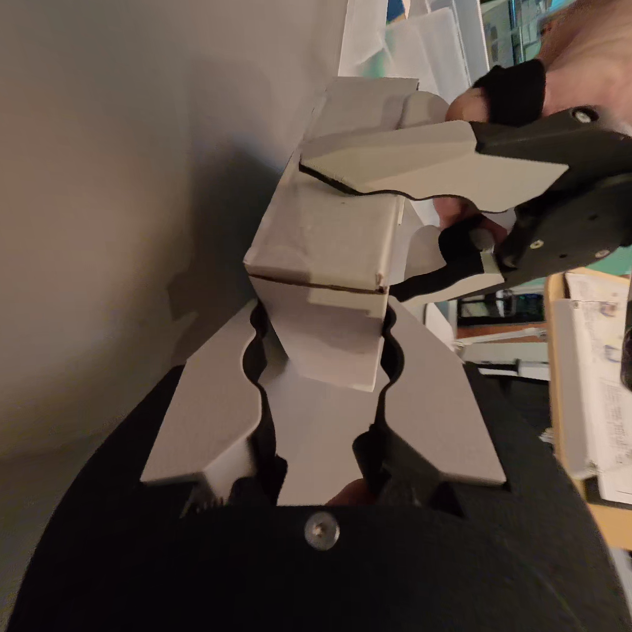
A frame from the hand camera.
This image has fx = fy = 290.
The spot at pixel (584, 130) sits 10 cm from the camera.
Of the spot at pixel (562, 188) and the spot at pixel (490, 51), the one nearer the lens is the spot at pixel (562, 188).
The spot at pixel (197, 417) lies at roughly 7 cm from the camera.
The camera is separated from the spot at pixel (196, 450) by 7 cm.
